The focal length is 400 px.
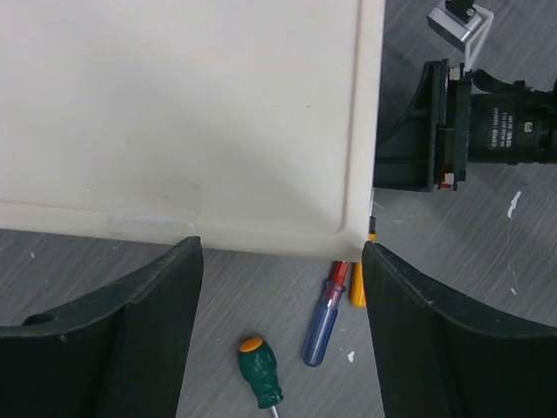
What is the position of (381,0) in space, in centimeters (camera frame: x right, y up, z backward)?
(4.3, 8.7, -16.2)

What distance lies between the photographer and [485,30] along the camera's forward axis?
0.29 m

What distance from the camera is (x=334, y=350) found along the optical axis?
39.0 cm

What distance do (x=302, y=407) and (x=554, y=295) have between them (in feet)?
0.95

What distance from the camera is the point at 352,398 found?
38.8 cm

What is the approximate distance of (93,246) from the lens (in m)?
0.38

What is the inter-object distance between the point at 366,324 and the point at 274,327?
92 millimetres

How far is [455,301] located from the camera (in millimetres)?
88

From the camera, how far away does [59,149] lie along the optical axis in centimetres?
15.0

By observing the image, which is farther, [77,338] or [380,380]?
[380,380]

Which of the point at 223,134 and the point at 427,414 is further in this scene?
the point at 223,134

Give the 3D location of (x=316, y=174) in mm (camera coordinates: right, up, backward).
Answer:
(15, 14, -156)

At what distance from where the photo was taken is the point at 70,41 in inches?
6.10

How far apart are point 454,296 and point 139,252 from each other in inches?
13.39

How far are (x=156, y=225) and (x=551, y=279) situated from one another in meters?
0.43

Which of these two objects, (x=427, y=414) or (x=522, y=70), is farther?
(x=522, y=70)

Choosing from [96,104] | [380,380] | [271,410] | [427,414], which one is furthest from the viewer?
[271,410]

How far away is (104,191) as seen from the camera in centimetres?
15.1

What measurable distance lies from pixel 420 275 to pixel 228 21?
0.12 metres

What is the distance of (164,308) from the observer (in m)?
0.10

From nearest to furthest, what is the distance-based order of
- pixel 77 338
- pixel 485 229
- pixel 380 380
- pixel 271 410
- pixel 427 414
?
1. pixel 77 338
2. pixel 427 414
3. pixel 380 380
4. pixel 271 410
5. pixel 485 229

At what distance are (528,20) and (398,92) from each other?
178 millimetres

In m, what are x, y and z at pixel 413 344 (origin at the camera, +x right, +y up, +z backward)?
(0.031, -0.031, -0.090)
